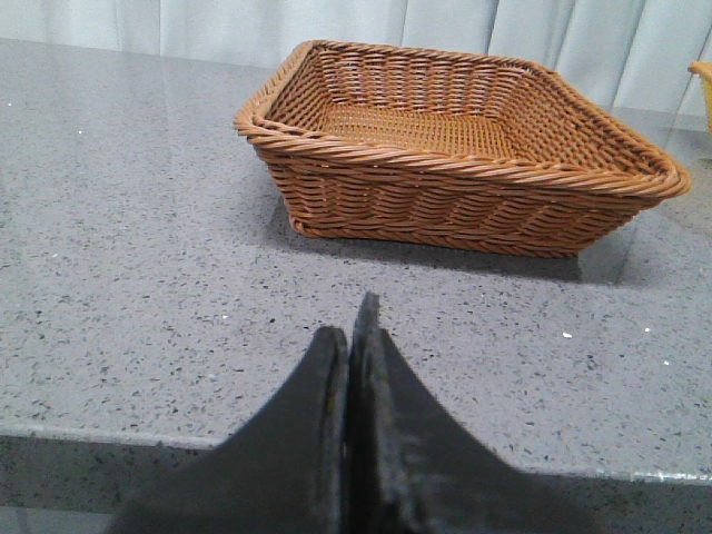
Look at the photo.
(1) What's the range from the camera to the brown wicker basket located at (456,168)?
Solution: About 0.262 m
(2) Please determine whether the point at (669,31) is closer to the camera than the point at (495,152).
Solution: No
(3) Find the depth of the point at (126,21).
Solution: About 0.713 m
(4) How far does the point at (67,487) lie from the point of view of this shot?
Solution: About 0.185 m
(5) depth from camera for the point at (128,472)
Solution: About 0.184 m
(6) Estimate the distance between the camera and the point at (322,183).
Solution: About 0.281 m
